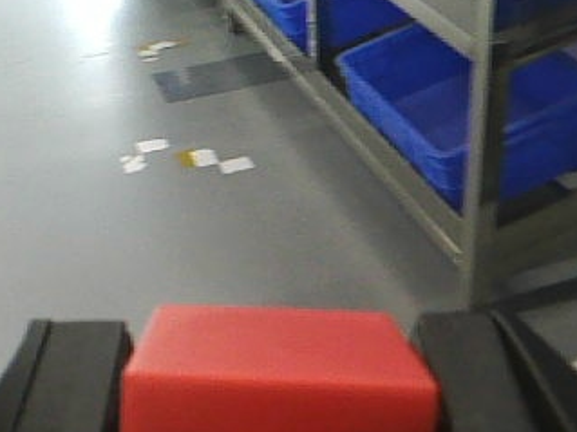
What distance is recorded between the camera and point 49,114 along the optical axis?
217.3cm

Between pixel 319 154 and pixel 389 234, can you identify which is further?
pixel 319 154

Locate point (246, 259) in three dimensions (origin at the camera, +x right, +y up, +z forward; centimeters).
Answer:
(-8.0, -8.2, 170.4)

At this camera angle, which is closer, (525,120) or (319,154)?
(525,120)

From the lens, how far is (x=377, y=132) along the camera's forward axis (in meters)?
1.695

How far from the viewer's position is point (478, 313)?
0.114 m

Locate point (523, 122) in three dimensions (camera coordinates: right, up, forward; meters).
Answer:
(0.378, 0.153, 1.446)

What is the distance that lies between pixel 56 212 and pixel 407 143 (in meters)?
0.757

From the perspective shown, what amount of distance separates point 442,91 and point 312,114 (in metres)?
0.392

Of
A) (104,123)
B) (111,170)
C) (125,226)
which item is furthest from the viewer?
(104,123)

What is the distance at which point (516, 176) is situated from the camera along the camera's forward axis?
1.495m

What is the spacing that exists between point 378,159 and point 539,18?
0.519m

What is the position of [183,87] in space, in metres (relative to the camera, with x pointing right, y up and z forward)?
(-0.270, 0.328, 2.255)

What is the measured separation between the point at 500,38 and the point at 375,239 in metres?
0.590

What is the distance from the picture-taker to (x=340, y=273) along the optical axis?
1.662 m

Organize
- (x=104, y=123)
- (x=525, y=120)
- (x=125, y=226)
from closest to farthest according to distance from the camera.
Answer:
1. (x=525, y=120)
2. (x=125, y=226)
3. (x=104, y=123)

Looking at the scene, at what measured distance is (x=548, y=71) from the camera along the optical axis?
5.074 feet

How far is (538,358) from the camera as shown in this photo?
0.339 ft

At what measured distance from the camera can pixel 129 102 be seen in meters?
2.206

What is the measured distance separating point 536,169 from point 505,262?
169mm

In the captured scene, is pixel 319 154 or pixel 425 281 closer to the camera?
pixel 425 281

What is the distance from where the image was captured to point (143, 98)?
2.220 meters

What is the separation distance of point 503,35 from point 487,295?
1.549ft
